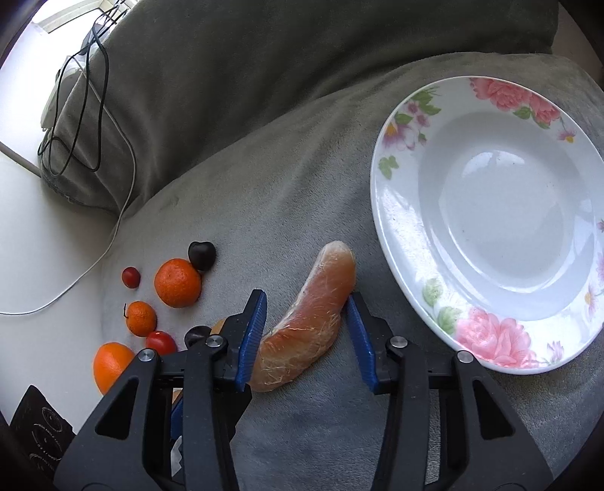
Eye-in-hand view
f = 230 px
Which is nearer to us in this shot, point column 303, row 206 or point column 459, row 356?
Point column 459, row 356

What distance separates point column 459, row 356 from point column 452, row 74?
22.1 centimeters

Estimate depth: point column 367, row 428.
9.2 centimeters

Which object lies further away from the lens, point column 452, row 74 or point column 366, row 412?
Point column 452, row 74

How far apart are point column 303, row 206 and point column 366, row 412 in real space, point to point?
13.7 centimeters

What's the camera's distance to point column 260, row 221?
17.1 centimeters

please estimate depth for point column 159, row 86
16.5 centimeters

